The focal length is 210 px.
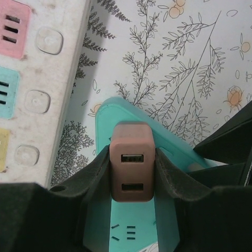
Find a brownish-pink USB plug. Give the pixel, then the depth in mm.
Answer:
(131, 168), 119 mm

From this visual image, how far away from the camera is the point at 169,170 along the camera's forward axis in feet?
0.320

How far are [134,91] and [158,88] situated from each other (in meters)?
0.022

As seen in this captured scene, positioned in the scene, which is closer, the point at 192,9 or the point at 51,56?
the point at 51,56

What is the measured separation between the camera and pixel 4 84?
0.467ft

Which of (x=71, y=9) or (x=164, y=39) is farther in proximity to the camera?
(x=164, y=39)

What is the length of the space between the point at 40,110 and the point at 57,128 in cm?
1.7

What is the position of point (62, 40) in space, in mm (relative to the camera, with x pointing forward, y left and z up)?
(139, 42, 57)

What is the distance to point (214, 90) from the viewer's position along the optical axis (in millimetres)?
197

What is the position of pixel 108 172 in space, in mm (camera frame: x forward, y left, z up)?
(97, 8, -22)

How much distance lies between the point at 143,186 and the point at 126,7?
5.50 inches

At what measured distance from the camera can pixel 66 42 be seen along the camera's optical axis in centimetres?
14.0

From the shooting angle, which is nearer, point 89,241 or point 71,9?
point 89,241

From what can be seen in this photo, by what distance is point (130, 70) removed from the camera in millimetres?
181

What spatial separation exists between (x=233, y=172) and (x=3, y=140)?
0.152 meters

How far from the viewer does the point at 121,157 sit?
119 millimetres

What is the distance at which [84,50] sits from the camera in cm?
17.1

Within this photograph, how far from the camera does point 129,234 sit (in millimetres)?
182
